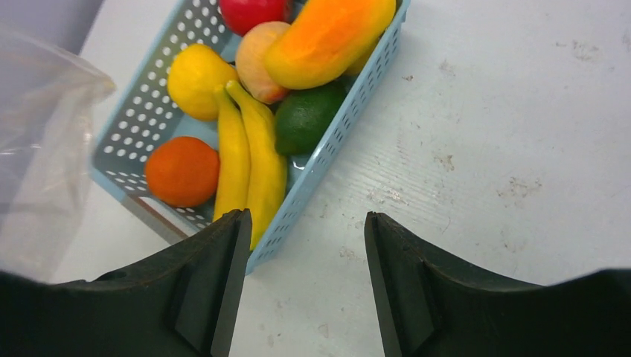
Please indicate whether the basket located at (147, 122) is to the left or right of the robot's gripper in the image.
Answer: left
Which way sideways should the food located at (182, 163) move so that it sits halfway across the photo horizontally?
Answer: right
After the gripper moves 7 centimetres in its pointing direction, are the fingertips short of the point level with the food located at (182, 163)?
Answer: yes
